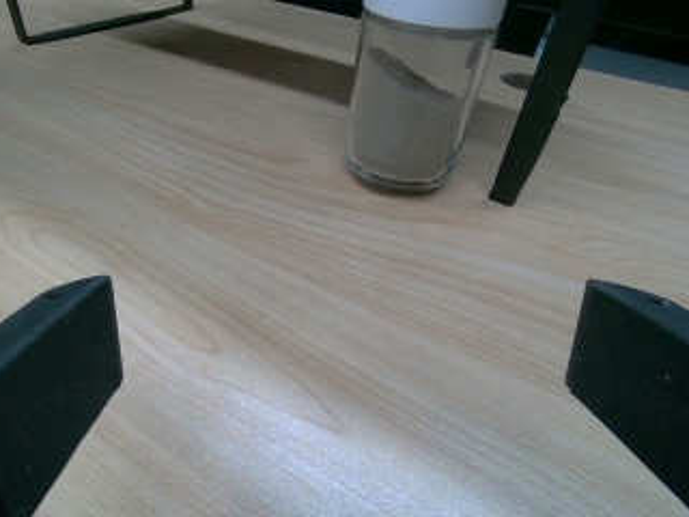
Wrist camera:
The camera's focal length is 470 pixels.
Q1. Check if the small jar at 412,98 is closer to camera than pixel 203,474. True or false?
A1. false

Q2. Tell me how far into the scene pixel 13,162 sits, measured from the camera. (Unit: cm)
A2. Around 23.3 cm.

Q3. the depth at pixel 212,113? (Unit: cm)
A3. Roughly 30.1 cm.

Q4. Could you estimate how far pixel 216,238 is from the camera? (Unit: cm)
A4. 21.1 cm or so.

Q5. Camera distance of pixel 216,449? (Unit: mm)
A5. Its depth is about 137 mm.

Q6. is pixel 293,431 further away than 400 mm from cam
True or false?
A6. false

